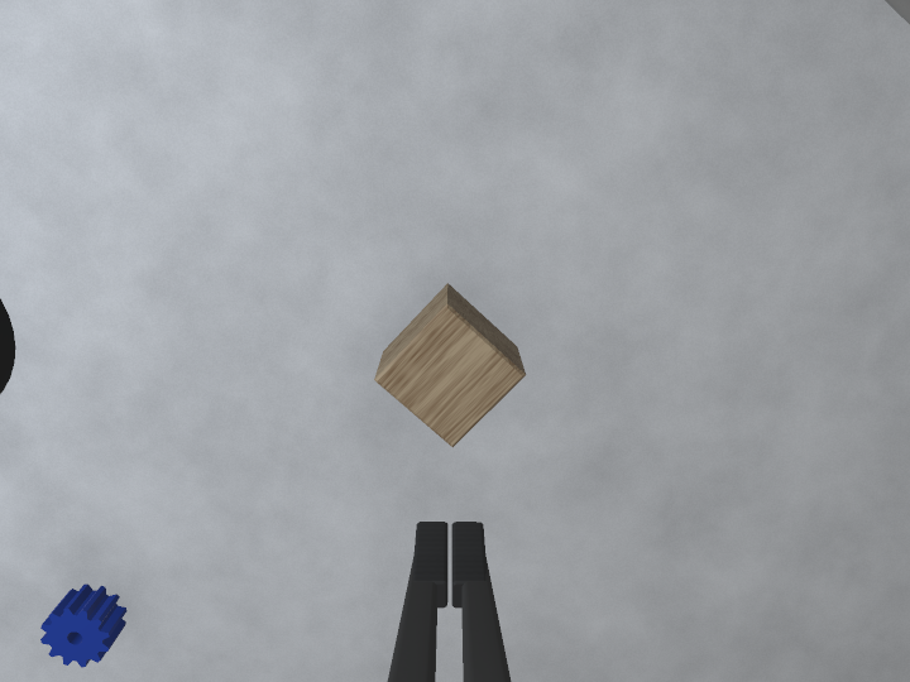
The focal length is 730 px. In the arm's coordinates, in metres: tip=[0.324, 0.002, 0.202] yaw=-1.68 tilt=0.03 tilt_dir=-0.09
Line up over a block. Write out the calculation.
Block: pixel (450, 365)
Where the gripper would land: (450, 384)
Error right in the image ~ -0.001 m
Error up in the image ~ 0.009 m
Image right, in the arm's axes = (cos(yaw), sin(yaw)) = (cos(-1.68), sin(-1.68)) = (-0.109, -0.994)
Image up, in the arm's axes = (-sin(yaw), cos(yaw)) = (0.994, -0.109)
Move = error right * image right + error up * image up = -0.001 * (-0.109, -0.994) + 0.009 * (0.994, -0.109) = (0.009, 0.000) m
Goal = tip + move = (0.324, 0.002) + (0.009, 0.000) = (0.333, 0.002) m
Distance to move = sqrt(0.009**2 + 0.000**2) = 0.009 m
Lined up to begin with (within 0.02 m)? 0.009 < 0.02, so yes
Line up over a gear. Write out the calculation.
Gear: pixel (84, 625)
Where the gripper would land: (450, 384)
Error right in the image ~ -0.183 m
Error up in the image ~ -0.138 m
Image right, in the arm's axes = (cos(yaw), sin(yaw)) = (cos(-1.68), sin(-1.68)) = (-0.109, -0.994)
Image up, in the arm's axes = (-sin(yaw), cos(yaw)) = (0.994, -0.109)
Move = error right * image right + error up * image up = -0.183 * (-0.109, -0.994) + (-0.138) * (0.994, -0.109) = (-0.117, 0.197) m
Goal = tip + move = (0.324, 0.002) + (-0.117, 0.197) = (0.207, 0.199) m
Distance to move = sqrt((-0.117)**2 + 0.197**2) = 0.229 m
Lined up to begin with (within 0.02 m)? 0.229 >= 0.02, so no
